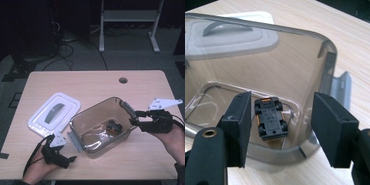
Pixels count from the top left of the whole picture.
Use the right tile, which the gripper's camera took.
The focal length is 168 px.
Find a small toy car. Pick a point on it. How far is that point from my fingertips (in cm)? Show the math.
Where the fingertips would meet: at (278, 105), depth ~ 11.2 cm
Small toy car: at (270, 117), depth ~ 24.3 cm
Forward = object depth - fingertip depth = 24.3 - 11.2 = 13.1 cm
Right of the fingertips ~ -0.2 cm
Down from the fingertips ~ 2.7 cm
Straight-line distance = sqrt(forward**2 + right**2 + down**2) = sqrt(13.1**2 + (-0.2)**2 + 2.7**2) = 13.4 cm
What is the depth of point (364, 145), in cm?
6.2
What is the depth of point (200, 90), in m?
0.32
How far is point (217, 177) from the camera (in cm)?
4.9
